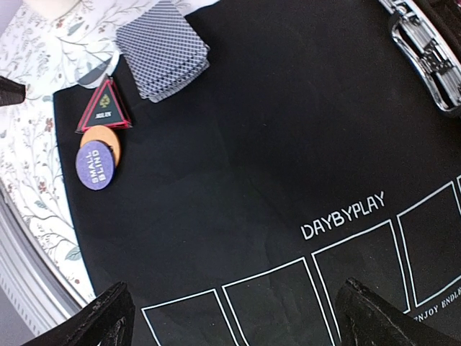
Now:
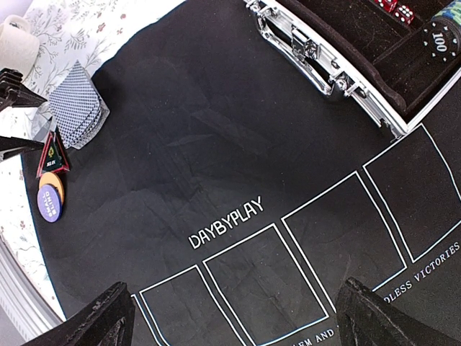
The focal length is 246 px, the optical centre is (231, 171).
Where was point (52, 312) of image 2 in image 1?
[71, 299]
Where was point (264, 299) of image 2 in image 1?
hidden
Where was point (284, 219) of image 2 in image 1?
[399, 216]
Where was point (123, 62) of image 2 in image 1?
[228, 13]
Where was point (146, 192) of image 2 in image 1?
[255, 170]
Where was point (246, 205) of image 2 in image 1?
[369, 198]
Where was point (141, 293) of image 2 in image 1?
[224, 287]
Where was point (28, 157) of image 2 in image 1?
[66, 103]
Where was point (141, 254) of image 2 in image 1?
[234, 242]
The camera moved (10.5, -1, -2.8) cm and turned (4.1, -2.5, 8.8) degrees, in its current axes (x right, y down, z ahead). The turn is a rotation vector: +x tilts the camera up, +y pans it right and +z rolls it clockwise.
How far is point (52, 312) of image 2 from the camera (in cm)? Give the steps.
In image 1: (71, 299)
Lens distortion: too large to triangulate
Depth: about 24.8 cm
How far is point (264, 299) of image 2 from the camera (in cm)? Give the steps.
In image 1: hidden, so can't triangulate
Depth: about 18.2 cm
